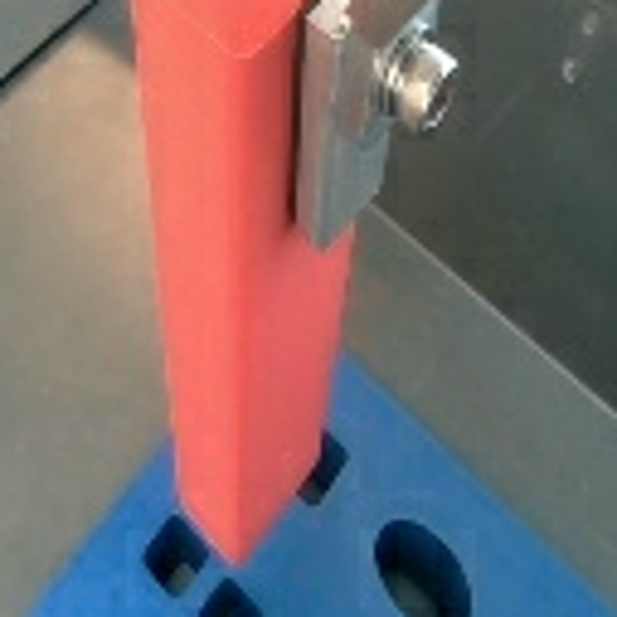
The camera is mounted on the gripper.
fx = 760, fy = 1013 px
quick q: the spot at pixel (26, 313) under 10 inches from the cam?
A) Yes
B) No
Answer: B)
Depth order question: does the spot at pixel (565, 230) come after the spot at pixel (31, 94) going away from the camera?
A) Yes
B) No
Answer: B)
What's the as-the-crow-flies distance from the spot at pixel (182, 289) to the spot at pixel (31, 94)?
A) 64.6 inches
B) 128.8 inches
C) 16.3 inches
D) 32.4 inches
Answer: C)
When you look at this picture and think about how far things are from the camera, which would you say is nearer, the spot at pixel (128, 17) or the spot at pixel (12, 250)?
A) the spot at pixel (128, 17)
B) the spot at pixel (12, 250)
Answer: B)
